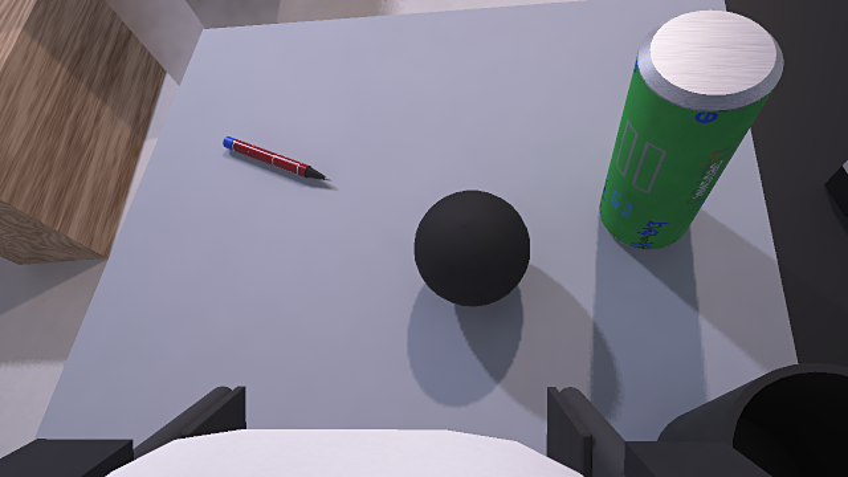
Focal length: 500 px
In order to align with the can, should the arm translate left or right?
=> Right.
Looking at the image, how far left or right of the fingertips is the pen?
=> Left 0.111 m.
Verify: TCP axis passes within 0.02 m of the ball. Answer yes or no.
=> No.
Aligning with the surface at (146, 228). Lateral correction? Vertical correction?
=> Left 0.209 m and up 0.051 m.
Can you tell me how I should move the hand, sideways, vertically and forward or back, to get to the surface at (432, 125)?
=> Right 0.010 m, up 0.129 m and forward 0.247 m.
Forward gap along the gripper's axis between gripper tips and the ball?
=> 0.124 m.
